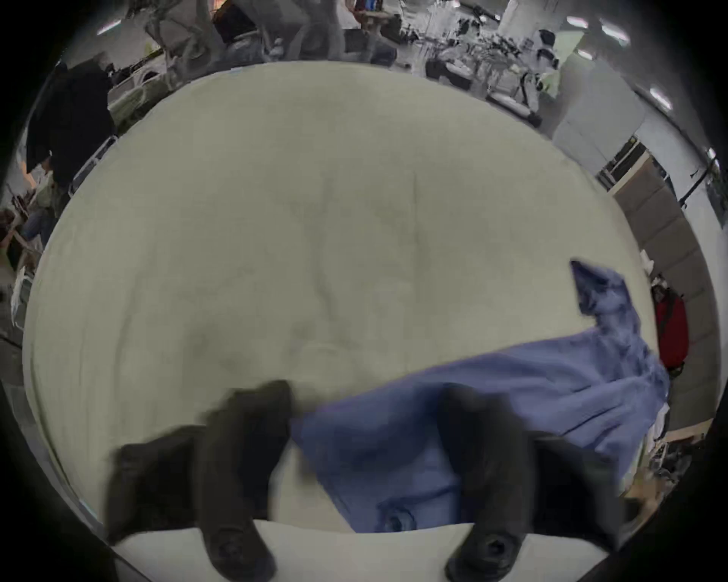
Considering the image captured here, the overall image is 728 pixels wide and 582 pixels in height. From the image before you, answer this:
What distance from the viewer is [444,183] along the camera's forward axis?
0.652 feet

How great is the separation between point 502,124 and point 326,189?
21.29 inches

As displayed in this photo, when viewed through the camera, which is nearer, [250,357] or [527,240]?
[250,357]

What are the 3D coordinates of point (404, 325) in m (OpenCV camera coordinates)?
(0.025, 0.022, 0.135)

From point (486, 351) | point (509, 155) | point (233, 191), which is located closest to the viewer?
point (486, 351)

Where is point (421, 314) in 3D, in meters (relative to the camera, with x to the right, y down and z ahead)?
(0.037, 0.015, 0.139)

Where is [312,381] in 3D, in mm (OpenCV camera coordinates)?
(-30, 53, 117)

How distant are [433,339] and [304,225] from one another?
4.89 inches

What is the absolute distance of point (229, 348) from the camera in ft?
0.38

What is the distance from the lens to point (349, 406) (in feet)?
0.39

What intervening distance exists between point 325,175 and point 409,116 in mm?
219

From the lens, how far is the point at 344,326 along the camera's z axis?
0.13 meters

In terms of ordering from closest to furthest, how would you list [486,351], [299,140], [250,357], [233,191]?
[250,357] < [486,351] < [233,191] < [299,140]

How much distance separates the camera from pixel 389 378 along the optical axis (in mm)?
122

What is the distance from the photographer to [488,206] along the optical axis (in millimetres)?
197

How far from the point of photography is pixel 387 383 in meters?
0.12

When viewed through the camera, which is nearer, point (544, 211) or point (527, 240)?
point (527, 240)

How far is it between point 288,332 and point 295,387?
0.03m

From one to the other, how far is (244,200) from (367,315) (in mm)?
144

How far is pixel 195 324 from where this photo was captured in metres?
0.12

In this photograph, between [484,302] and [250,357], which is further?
[484,302]

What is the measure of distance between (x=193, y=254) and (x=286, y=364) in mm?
116

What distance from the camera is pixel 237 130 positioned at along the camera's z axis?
0.21 m
